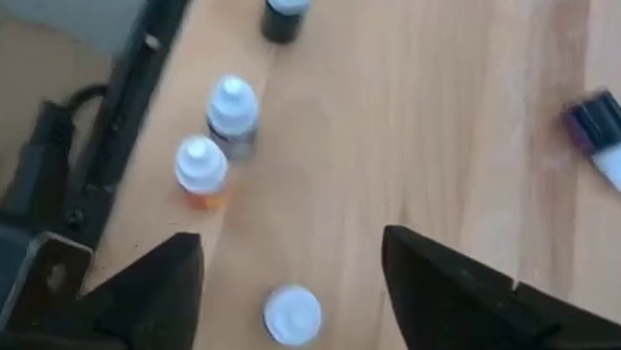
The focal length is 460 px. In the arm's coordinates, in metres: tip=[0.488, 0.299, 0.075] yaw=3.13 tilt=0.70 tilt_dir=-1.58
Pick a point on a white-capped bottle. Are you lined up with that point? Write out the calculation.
White-capped bottle: at (291, 314)
Spot straight below the gripper: (280, 271)
Error right in the picture ≈ 0.001 m
Error up in the picture ≈ -0.016 m
Picture right, in the arm's axes = (cos(yaw), sin(yaw)) = (cos(3.13), sin(3.13)) = (-1.000, 0.012)
Picture up, in the arm's axes = (-sin(yaw), cos(yaw)) = (-0.012, -1.000)
Move = error right × picture right + error up × picture up = 0.001 × (-1.000, 0.012) + (-0.016) × (-0.012, -1.000) = (-0.001, 0.016) m
Target = tip + move = (0.488, 0.299) + (-0.001, 0.016) = (0.487, 0.315) m
Length of the move = √((-0.001)² + 0.016²) = 0.016 m
Lined up (within 0.02 m)? 0.016 < 0.02, so yes
